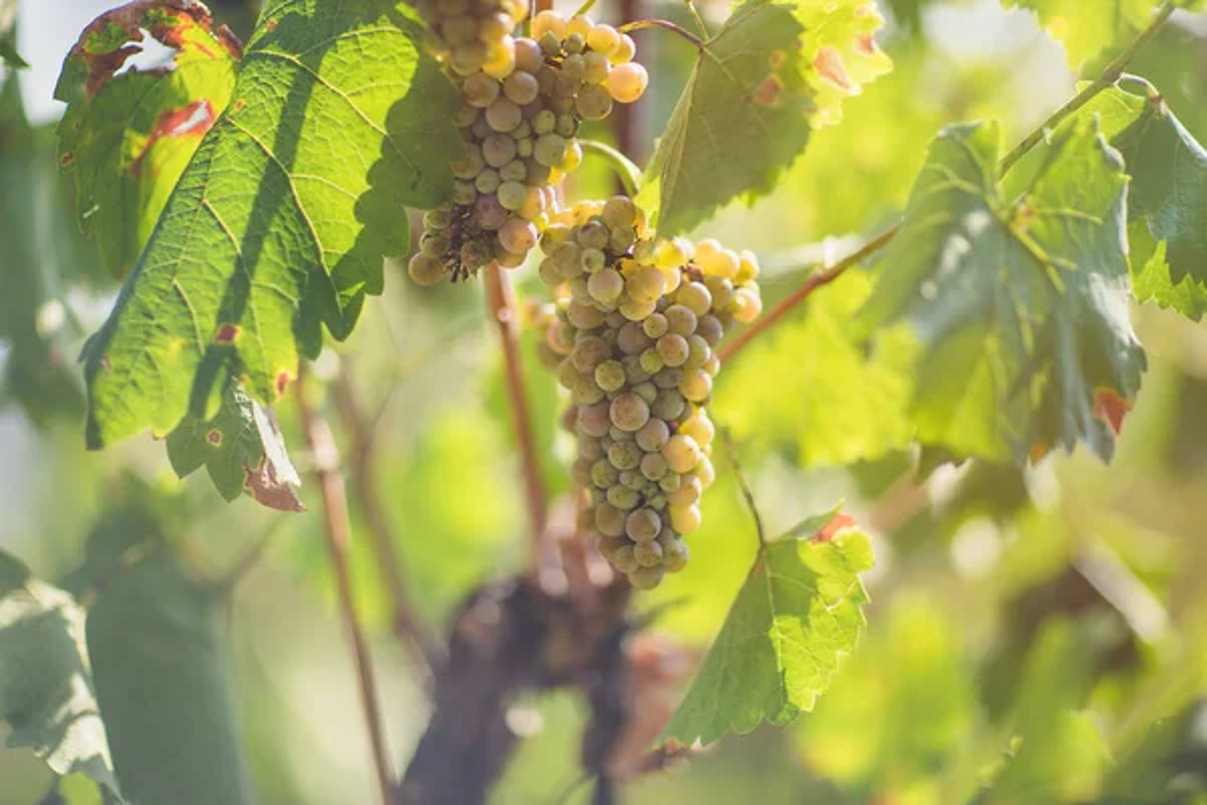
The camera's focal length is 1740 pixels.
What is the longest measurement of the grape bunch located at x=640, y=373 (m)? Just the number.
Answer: 0.146
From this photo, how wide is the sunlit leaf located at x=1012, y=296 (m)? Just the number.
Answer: 0.124
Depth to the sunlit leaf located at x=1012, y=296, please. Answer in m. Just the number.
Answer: 0.641
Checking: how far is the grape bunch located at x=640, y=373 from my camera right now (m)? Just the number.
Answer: 0.657
